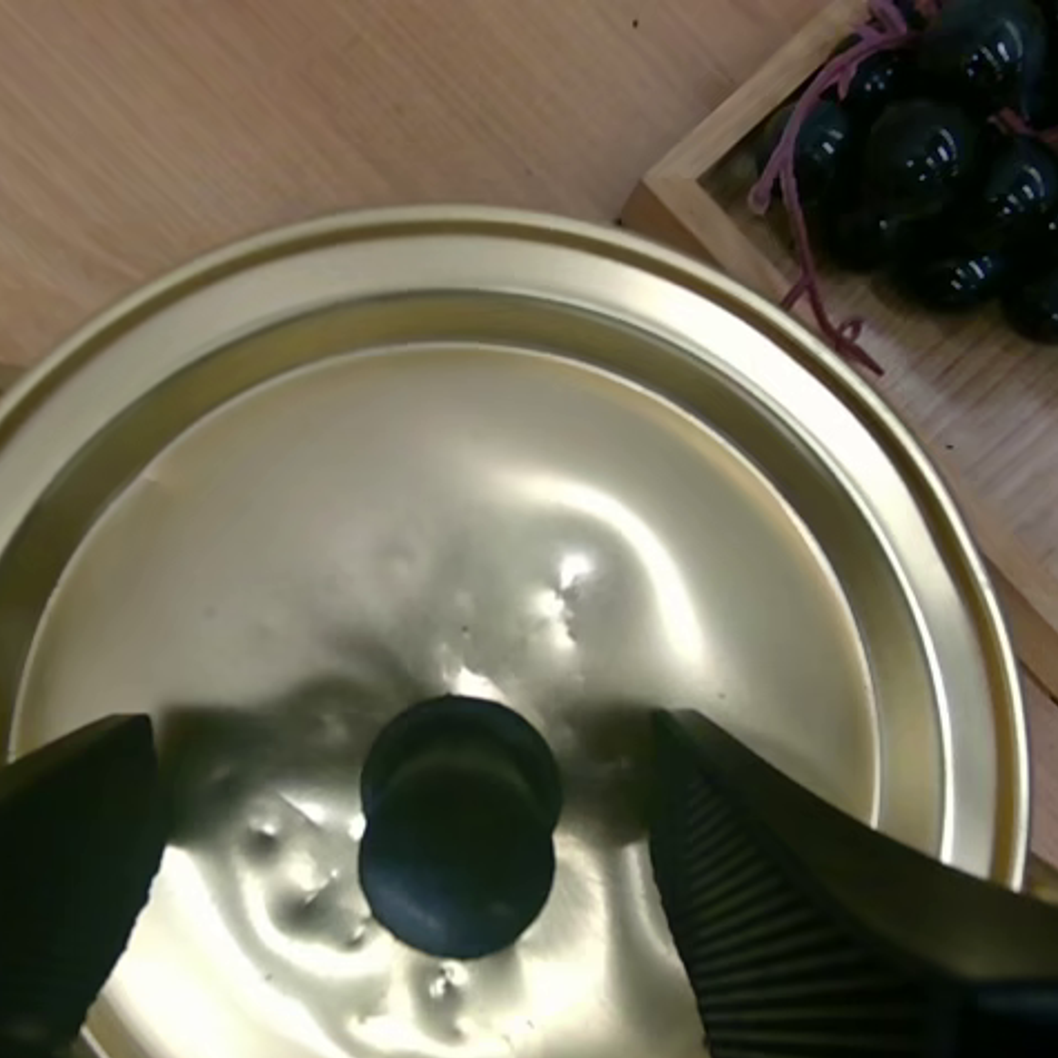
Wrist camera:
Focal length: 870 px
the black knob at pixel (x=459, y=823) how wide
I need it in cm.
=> 2cm.
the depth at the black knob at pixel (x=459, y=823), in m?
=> 0.10m.
